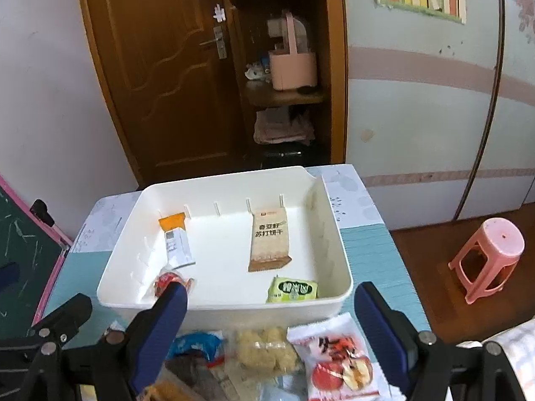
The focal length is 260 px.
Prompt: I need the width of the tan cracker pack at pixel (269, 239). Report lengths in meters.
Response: 0.058 m

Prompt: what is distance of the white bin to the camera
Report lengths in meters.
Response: 0.252 m

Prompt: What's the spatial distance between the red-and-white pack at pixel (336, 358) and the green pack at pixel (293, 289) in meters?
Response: 0.119 m

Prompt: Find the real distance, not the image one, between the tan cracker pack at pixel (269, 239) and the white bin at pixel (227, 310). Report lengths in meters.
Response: 0.168 m

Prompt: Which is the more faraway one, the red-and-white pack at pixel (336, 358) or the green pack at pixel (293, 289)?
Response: the green pack

